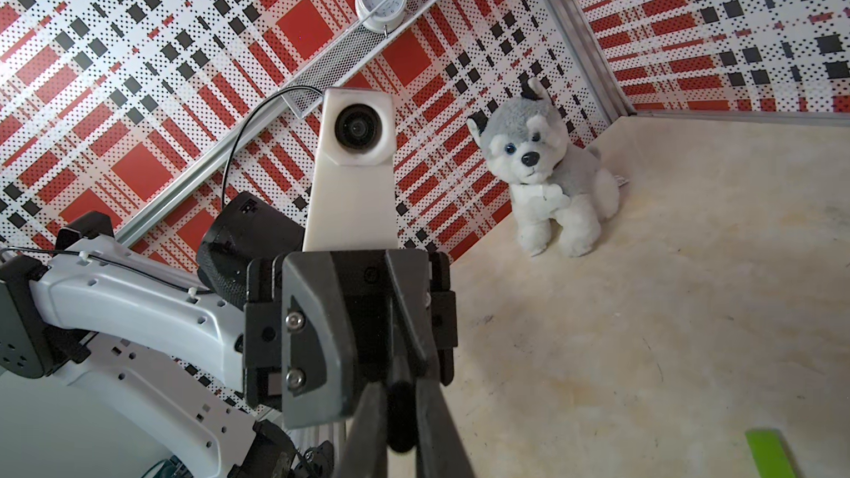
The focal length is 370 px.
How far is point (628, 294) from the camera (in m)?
0.433
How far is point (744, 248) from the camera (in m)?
0.385
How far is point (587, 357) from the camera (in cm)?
40.7
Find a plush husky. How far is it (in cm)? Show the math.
Pixel: (563, 187)
Opposite edges: (500, 105), (591, 248)
Size in pixels = sqrt((591 - 500)^2 + (248 - 105)^2) = 169 px
True size: about 22.0 cm
Depth = focal length * true size / size in pixels = 370 * 22.0 / 169 = 48.2 cm
